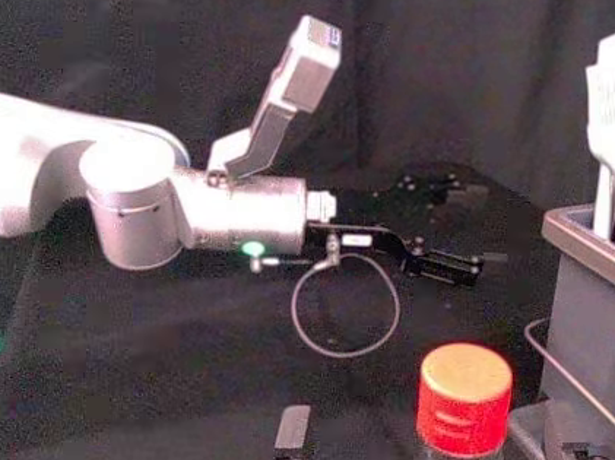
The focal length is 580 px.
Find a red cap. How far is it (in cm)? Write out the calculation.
Pixel: (466, 380)
Edge pixels: (459, 454), (469, 345)
Size in pixels = sqrt((469 - 459)**2 + (454 - 345)**2) = 109 px
Actual size ~ 3.4 cm
Distance = focal length * actual size / size in pixels = 580 * 3.4 / 109 = 18.1 cm
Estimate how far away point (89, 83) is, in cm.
73.1
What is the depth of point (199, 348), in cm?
46.5
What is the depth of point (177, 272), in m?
0.578
